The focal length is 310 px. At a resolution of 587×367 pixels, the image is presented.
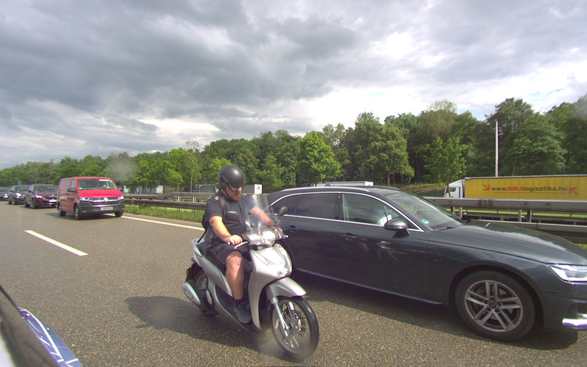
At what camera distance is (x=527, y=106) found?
4927 cm

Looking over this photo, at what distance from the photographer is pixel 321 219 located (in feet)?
13.9

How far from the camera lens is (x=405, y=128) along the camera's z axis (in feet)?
226

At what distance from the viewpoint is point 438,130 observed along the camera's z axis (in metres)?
57.9

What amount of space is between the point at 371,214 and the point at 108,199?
13.5 meters

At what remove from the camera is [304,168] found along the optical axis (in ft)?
155

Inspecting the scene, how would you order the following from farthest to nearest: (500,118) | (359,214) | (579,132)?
1. (500,118)
2. (579,132)
3. (359,214)

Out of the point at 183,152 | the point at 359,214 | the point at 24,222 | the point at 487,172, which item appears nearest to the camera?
the point at 359,214

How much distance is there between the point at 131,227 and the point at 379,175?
51413 mm

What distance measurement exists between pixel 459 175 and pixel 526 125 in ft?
75.4

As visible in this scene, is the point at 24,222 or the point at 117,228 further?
the point at 24,222

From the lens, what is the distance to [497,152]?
146ft

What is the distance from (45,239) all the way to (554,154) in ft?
175

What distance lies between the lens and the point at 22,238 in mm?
9237

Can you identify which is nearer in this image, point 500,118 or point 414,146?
point 500,118

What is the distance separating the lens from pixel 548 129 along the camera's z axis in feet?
138

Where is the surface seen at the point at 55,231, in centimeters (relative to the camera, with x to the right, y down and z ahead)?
(-799, 163, 1045)

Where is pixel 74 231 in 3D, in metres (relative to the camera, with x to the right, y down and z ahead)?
(-7.43, 1.63, 10.55)

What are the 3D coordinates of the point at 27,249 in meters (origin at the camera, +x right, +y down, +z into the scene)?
(-6.44, 1.61, 7.53)

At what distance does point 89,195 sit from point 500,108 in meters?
57.6

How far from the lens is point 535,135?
4351cm

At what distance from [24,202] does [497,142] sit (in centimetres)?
5508
